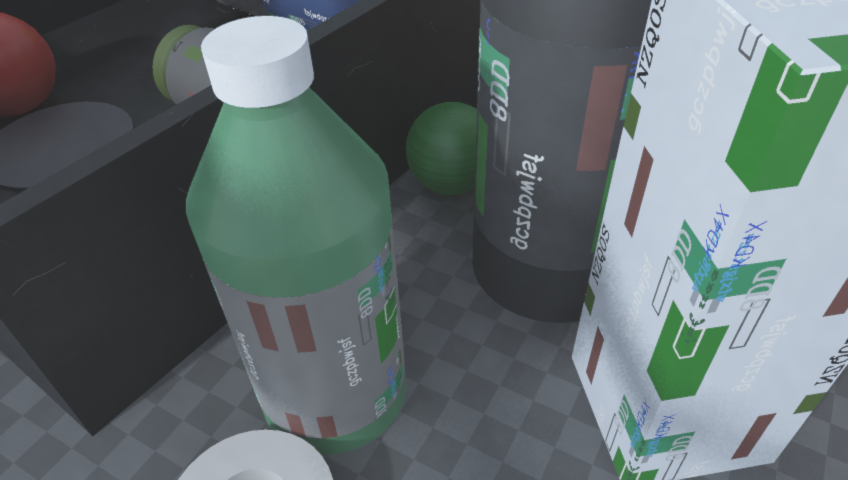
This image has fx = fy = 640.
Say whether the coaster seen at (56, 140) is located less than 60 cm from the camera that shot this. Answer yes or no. Yes
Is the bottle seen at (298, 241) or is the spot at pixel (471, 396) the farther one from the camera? spot at pixel (471, 396)
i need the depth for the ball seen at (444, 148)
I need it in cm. 37.0
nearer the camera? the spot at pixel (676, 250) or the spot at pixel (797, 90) spot at pixel (797, 90)
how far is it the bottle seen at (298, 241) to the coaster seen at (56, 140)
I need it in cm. 34.5
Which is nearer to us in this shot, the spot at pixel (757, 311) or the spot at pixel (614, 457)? spot at pixel (757, 311)
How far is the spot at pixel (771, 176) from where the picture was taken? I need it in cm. 15.3
